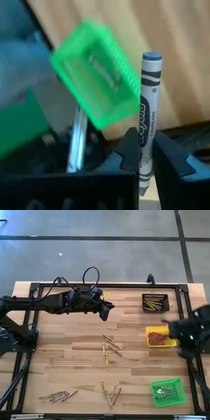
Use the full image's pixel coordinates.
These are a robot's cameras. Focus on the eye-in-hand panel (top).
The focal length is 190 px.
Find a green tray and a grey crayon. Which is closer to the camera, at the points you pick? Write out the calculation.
Green tray: at (97, 73), depth ≈ 35.9 cm
Grey crayon: at (149, 111), depth ≈ 8.6 cm
Compare the depths: 8.6 < 35.9
Closer: grey crayon
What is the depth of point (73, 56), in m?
0.345
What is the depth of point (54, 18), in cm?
35.0
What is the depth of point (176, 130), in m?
0.333
